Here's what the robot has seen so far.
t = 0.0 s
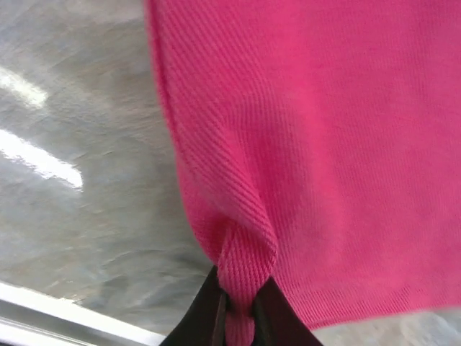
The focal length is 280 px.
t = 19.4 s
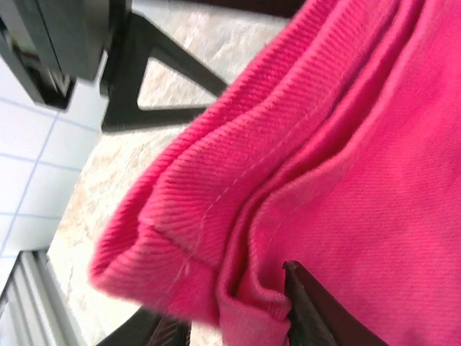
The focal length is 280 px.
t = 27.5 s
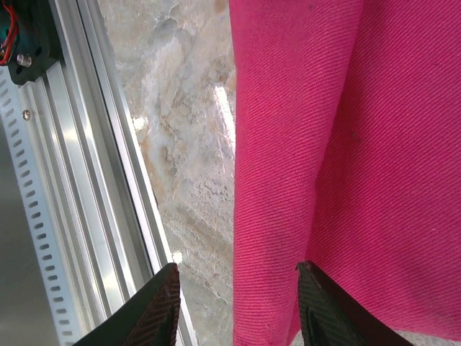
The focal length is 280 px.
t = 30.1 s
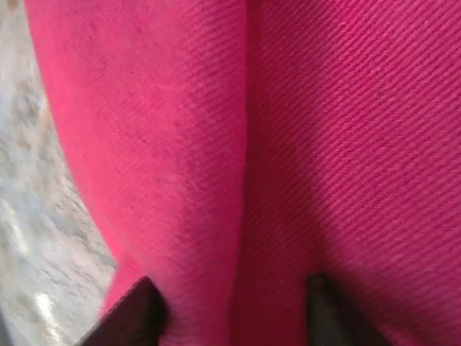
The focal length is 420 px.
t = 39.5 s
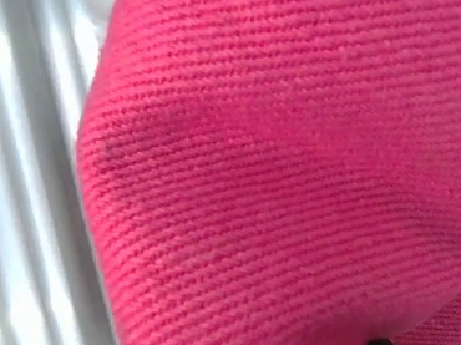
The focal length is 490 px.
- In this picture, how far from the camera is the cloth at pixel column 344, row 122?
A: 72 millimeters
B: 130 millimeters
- A
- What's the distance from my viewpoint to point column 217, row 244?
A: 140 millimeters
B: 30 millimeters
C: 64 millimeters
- C
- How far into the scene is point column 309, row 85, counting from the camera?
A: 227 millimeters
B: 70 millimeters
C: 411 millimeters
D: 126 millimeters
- B
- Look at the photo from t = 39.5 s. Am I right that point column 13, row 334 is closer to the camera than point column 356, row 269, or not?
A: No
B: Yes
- A
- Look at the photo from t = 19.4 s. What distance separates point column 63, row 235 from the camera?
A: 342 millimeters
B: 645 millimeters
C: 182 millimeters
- A
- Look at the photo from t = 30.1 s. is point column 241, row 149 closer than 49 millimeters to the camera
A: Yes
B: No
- B
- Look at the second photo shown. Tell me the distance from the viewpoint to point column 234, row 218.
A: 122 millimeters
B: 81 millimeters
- B
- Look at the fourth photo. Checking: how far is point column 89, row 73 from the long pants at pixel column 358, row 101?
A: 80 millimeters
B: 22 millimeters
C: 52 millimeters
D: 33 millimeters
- A
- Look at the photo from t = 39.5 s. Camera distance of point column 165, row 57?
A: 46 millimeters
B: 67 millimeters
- B
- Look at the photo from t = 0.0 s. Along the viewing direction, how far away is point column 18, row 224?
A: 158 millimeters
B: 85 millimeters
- B
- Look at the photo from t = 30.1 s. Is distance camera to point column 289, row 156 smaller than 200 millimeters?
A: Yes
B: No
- A
